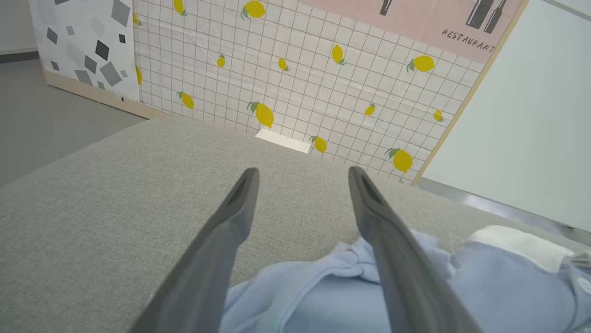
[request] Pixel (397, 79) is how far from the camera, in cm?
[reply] Its depth is about 78 cm.
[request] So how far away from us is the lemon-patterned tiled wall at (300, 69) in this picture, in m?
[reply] I'd estimate 0.82 m.
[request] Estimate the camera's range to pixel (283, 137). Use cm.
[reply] About 95 cm from the camera.
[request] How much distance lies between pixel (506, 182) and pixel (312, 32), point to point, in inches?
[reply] Best guess: 46 in.
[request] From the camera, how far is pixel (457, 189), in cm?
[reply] I'd say 113 cm.
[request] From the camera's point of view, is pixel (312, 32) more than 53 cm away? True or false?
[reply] true
